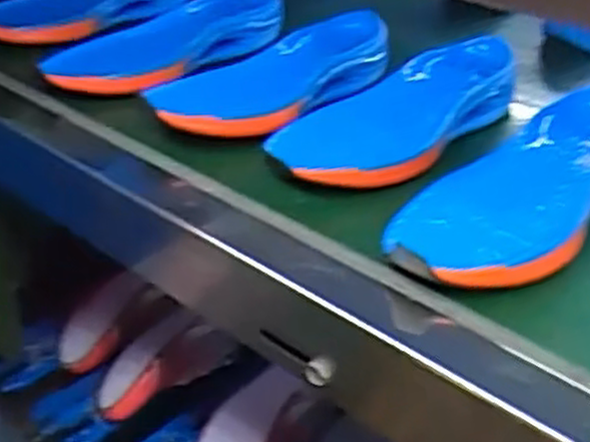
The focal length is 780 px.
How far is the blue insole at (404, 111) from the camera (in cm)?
61.2
